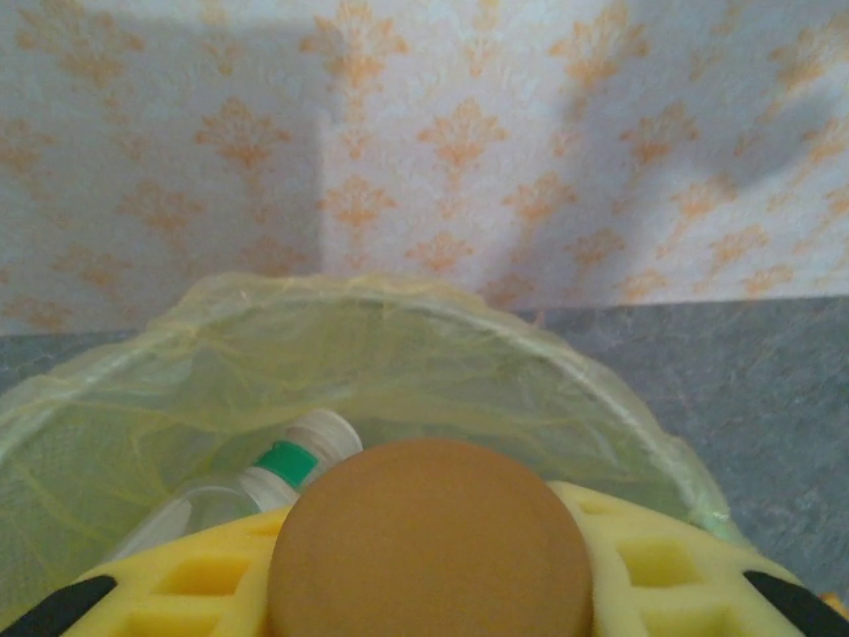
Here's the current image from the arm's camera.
1. For the green cap at pixel column 287, row 458 to come early in a sideways sweep across the picture, which side should the sweep start on, right or left?
a) right
b) left
b
2. If you covered the half of the photo that doesn't show the green cap at pixel column 287, row 458, which half would stay visible, right or left?
a) right
b) left
b
